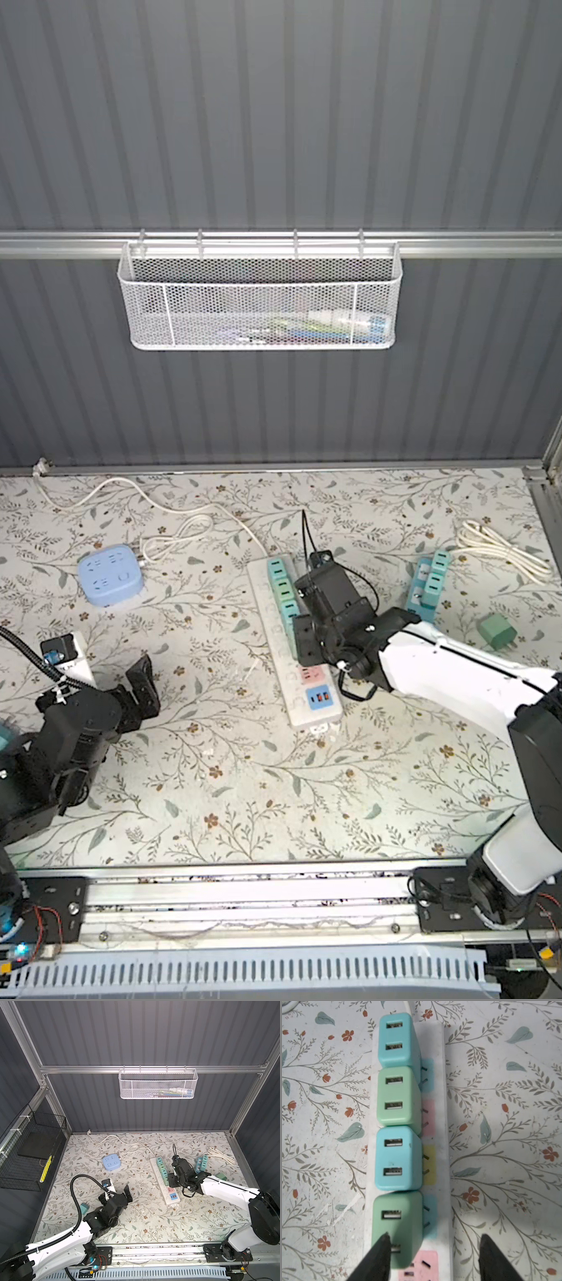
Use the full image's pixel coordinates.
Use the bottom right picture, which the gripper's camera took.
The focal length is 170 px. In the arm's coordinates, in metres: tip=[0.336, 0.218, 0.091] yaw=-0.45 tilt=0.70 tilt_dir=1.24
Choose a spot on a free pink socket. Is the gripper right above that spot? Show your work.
Free pink socket: at (418, 1274)
Spot straight below the gripper: (439, 1225)
Gap right in the picture ≈ -0.017 m
Gap up in the picture ≈ -0.035 m
Picture right, in the arm's axes = (cos(yaw), sin(yaw)) = (cos(-0.45), sin(-0.45)) = (0.900, -0.435)
Picture up, in the arm's axes = (-sin(yaw), cos(yaw)) = (0.435, 0.900)
Move = gap right × picture right + gap up × picture up = -0.017 × (0.900, -0.435) + (-0.035) × (0.435, 0.900) = (-0.031, -0.024) m
Goal = tip + move = (0.336, 0.218) + (-0.031, -0.024) = (0.305, 0.194) m
Length of the move = √((-0.031)² + (-0.024)²) = 0.039 m
Lined up (within 0.02 m)? 0.039 ≥ 0.02, so no
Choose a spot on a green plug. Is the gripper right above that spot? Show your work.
Green plug: at (396, 1219)
Spot straight below the gripper: (439, 1225)
Gap right in the picture ≈ -0.024 m
Gap up in the picture ≈ 0.011 m
Picture right, in the arm's axes = (cos(yaw), sin(yaw)) = (cos(-0.45), sin(-0.45)) = (0.900, -0.435)
Picture up, in the arm's axes = (-sin(yaw), cos(yaw)) = (0.435, 0.900)
Move = gap right × picture right + gap up × picture up = -0.024 × (0.900, -0.435) + 0.011 × (0.435, 0.900) = (-0.017, 0.020) m
Goal = tip + move = (0.336, 0.218) + (-0.017, 0.020) = (0.319, 0.238) m
Length of the move = √((-0.017)² + 0.020²) = 0.026 m
Lined up (within 0.02 m)? 0.026 ≥ 0.02, so no
